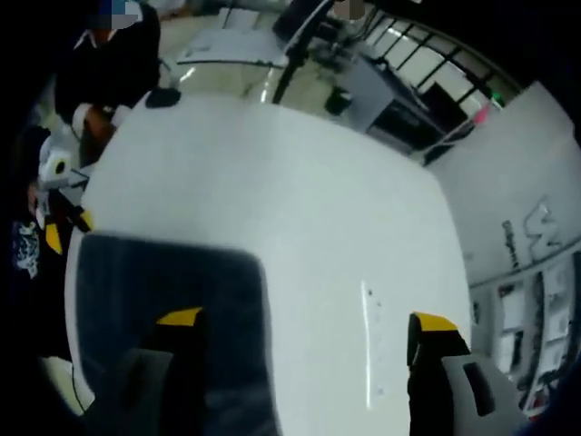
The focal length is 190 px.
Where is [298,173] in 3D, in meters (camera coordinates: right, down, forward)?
(-0.010, -0.107, 0.377)

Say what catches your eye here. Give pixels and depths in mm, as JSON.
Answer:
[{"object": "table", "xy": [300, 182], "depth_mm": 371}, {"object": "towel", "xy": [163, 291], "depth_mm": 195}]

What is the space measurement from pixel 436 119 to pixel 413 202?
2.085 metres

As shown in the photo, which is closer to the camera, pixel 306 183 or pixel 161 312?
pixel 161 312

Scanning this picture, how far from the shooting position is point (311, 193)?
37.3cm

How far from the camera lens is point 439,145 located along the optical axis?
1877 mm

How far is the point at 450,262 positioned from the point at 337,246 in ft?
1.678

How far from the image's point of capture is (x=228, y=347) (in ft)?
0.667

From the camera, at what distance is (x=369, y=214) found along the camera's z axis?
42.0 cm

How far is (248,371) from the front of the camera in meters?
0.199

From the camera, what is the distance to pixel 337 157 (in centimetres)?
45.0

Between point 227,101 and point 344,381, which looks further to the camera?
point 227,101

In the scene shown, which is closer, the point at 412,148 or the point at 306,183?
the point at 306,183

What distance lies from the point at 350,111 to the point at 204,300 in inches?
96.05

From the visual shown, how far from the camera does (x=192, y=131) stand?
1.019 feet

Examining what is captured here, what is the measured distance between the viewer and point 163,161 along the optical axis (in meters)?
0.266

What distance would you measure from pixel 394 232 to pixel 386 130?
6.313 ft

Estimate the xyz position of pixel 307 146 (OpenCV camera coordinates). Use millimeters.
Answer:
(9, -187, 422)
